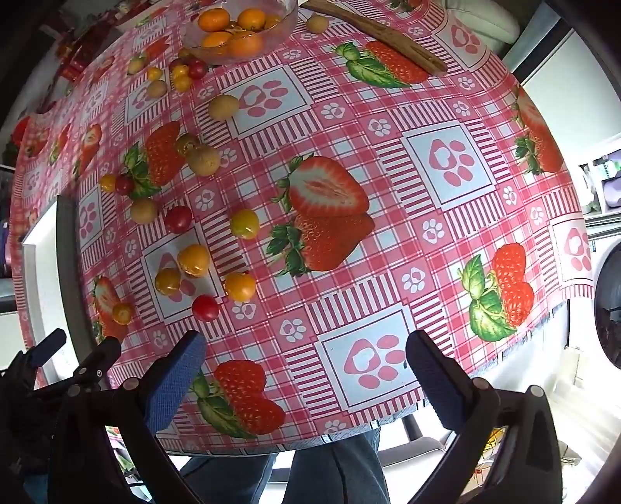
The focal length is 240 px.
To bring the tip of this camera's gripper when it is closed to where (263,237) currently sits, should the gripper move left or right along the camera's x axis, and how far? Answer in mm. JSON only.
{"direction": "left", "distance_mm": 37}

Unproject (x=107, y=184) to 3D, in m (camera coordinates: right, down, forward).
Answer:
(-0.254, -0.103, 0.216)

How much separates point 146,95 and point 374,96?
302 millimetres

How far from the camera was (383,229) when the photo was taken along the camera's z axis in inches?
7.72

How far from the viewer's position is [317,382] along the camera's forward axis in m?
0.210

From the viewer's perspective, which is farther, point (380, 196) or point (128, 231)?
point (128, 231)

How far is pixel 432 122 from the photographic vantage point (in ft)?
0.600

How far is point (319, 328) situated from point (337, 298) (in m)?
0.031

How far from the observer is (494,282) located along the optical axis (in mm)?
185

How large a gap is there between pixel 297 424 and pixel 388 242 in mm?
206

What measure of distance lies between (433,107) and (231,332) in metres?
0.309

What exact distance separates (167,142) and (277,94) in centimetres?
13.5

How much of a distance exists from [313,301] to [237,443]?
21.0 centimetres

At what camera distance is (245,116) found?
0.670 feet

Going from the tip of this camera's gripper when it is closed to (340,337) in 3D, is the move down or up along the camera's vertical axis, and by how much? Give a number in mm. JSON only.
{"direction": "down", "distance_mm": 29}

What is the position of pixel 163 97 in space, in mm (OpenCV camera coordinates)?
(-185, -219, 215)

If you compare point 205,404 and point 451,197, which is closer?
point 451,197

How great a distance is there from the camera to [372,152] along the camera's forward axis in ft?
0.633

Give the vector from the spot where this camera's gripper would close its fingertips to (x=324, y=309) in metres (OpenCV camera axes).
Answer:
(0.016, 0.003, 0.076)

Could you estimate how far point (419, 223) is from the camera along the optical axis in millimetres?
192

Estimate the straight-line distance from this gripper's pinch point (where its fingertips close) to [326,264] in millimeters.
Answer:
84

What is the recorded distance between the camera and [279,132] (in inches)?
7.95

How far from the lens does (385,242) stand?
0.645ft

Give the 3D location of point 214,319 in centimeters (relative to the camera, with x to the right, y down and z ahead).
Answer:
(-8.7, 5.3, 21.5)

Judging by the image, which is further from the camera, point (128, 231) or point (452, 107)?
point (128, 231)
